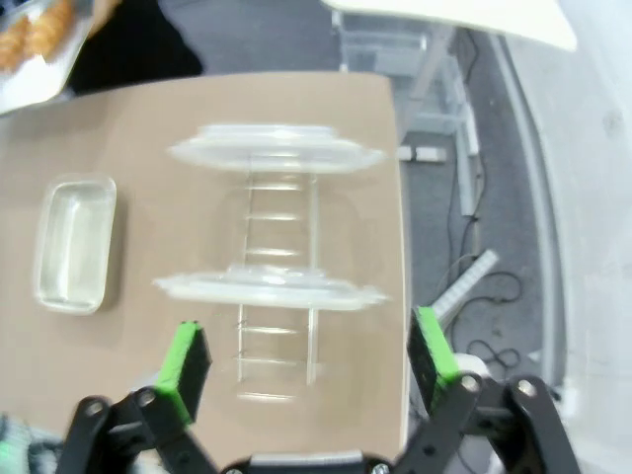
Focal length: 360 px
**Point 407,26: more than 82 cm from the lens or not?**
yep

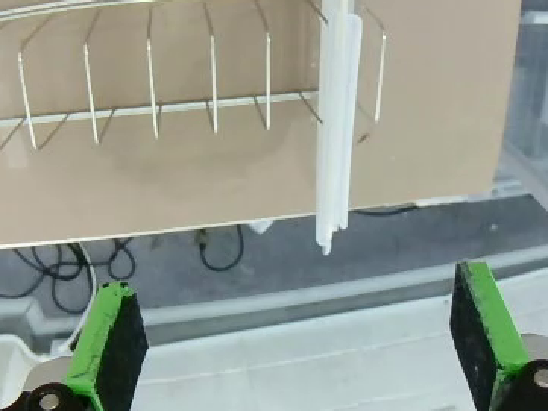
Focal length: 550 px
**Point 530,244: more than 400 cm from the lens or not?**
nope

